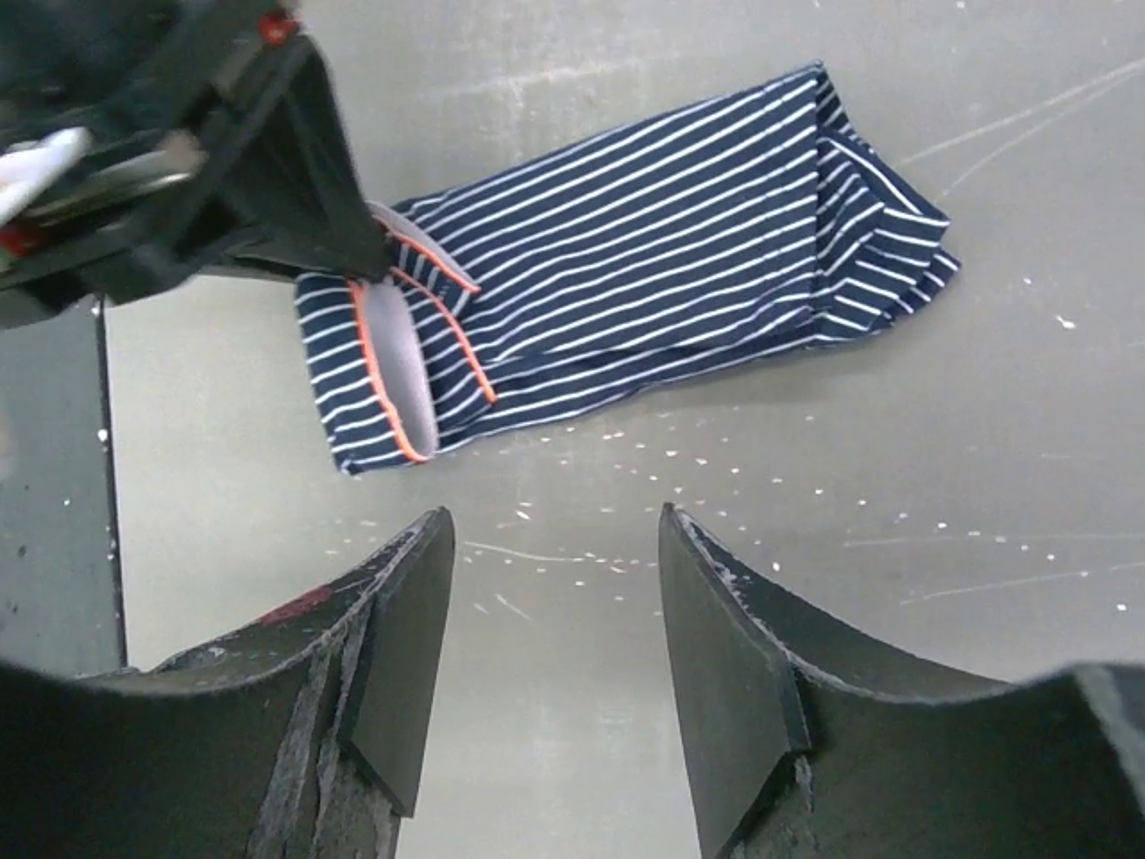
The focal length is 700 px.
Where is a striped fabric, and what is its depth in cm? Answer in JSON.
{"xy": [729, 231], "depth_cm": 23.9}
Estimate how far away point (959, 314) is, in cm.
24.3
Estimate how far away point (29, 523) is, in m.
0.298
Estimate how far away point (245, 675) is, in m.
0.068
